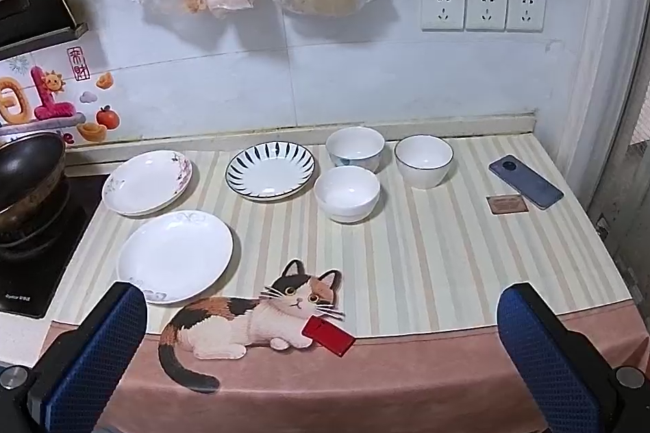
Input: Would taping a card over the left half of the image leave the blue-grey phone mostly uncovered?
Output: Yes.
Input: Suppose someone pokes the blue-grey phone so it slides left in the picture; does it go away from the centre or toward the centre of the frame?
Output: Toward the centre.
